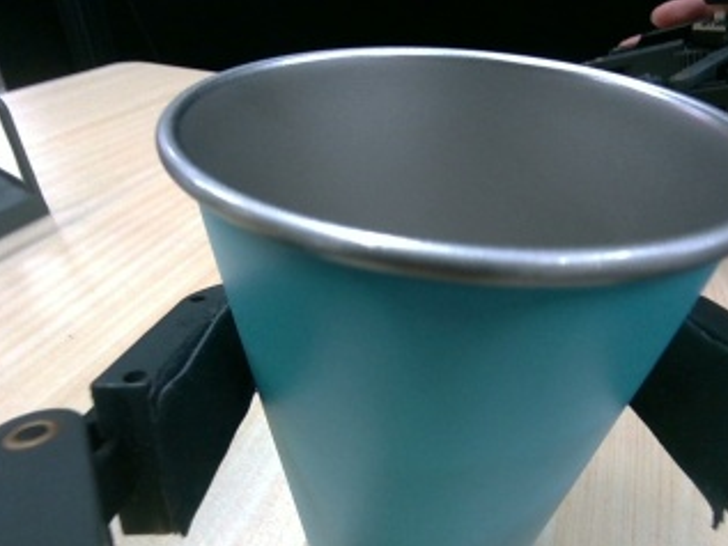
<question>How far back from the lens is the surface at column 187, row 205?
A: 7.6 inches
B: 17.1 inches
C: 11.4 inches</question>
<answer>C</answer>
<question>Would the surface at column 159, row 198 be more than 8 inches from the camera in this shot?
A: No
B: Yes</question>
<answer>B</answer>
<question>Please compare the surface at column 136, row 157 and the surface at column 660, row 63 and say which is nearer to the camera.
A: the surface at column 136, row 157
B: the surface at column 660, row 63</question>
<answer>B</answer>
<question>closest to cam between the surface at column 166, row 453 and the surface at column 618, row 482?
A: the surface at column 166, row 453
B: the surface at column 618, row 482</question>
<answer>A</answer>
